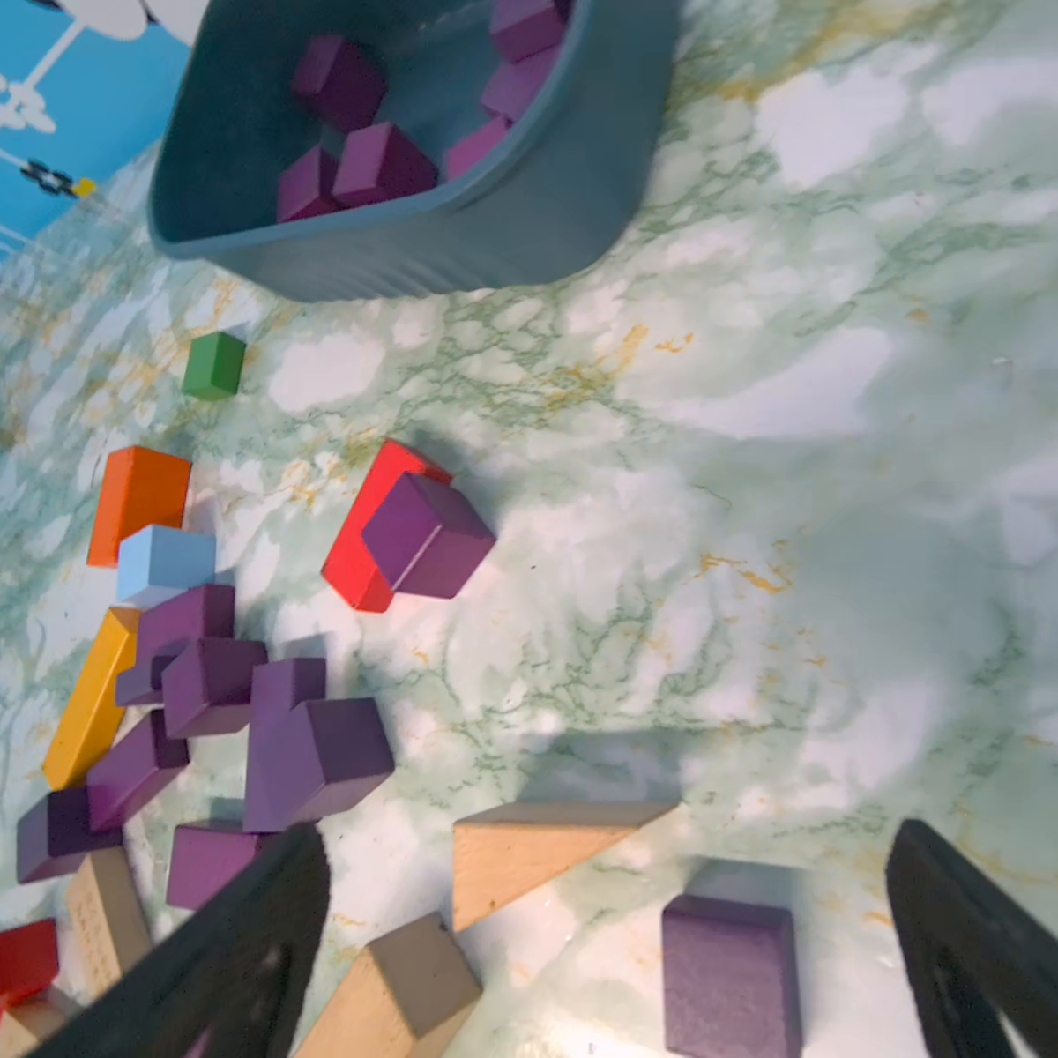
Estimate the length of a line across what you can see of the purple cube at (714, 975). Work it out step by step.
Real span ~ 3.2 cm
Opposite edges: (662, 977), (797, 974)
Apparent span = sqrt((797 - 662)**2 + (977 - 974)**2) = 135 px
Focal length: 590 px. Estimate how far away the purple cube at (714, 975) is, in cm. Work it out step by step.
Distance from the camera = focal length * real span / apparent span = 590 * 3.2 / 135 = 14.0 cm
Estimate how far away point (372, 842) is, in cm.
21.8
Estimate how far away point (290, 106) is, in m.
0.32
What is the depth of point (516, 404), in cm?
22.8
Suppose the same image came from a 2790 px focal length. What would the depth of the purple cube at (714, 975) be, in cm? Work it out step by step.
Distance from the camera = focal length * real span / apparent span = 2790 * 3.2 / 135 = 66.1 cm
